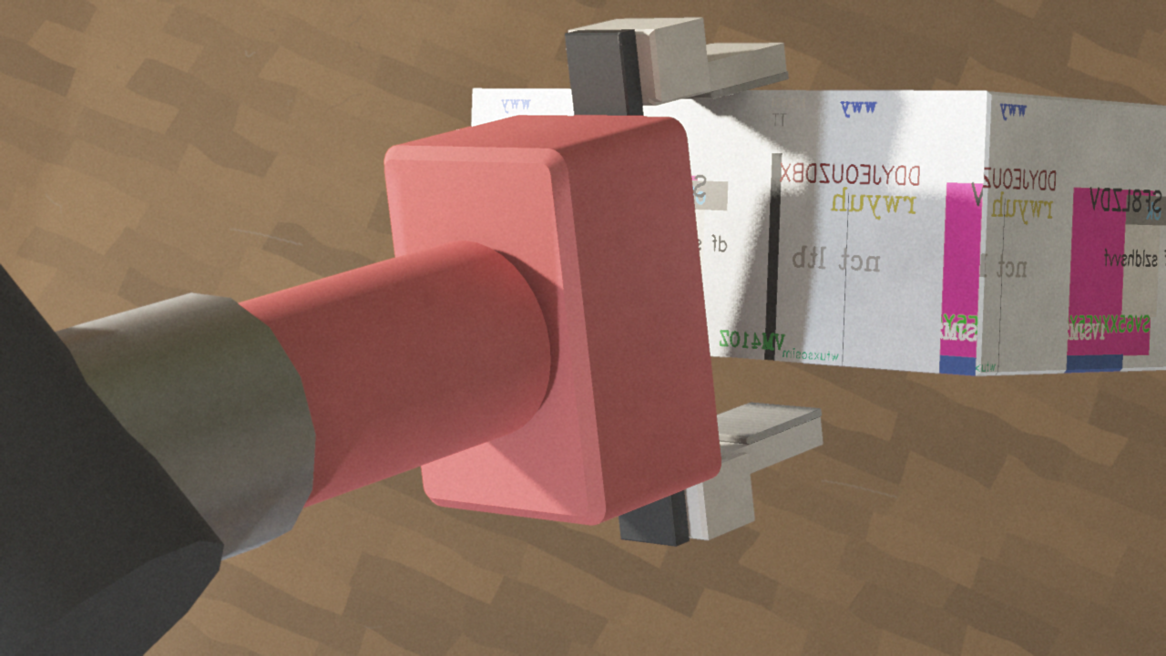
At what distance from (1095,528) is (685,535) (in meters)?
0.99

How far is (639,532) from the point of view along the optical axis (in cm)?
77.6

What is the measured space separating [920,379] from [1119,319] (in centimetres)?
97.7

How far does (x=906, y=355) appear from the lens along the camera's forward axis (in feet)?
2.45

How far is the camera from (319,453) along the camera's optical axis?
0.66 metres

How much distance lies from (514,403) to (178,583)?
0.11 m

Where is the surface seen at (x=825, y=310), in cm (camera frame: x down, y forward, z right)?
(-0.4, 76.2, 5.7)

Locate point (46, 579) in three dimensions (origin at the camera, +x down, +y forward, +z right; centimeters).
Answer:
(4.5, 58.4, -9.7)

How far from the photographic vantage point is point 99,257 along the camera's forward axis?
5.807 ft

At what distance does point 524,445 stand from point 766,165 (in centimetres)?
9.8

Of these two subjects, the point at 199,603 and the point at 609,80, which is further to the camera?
the point at 199,603

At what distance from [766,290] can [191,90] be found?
3.481 feet

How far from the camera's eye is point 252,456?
0.64 m

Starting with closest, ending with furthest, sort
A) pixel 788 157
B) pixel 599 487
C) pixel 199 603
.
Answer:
pixel 599 487
pixel 788 157
pixel 199 603

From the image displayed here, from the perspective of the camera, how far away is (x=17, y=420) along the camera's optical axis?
0.60m

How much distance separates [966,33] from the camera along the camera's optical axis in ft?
5.91

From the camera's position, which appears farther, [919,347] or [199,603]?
[199,603]

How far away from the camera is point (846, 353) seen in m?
0.76

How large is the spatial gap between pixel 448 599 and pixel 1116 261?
0.98 meters

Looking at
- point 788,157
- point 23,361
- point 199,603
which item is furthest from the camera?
point 199,603

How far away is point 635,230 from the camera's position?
2.372 ft

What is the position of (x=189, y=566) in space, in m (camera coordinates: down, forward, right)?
(0.046, 0.615, -0.075)

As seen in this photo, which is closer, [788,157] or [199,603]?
[788,157]
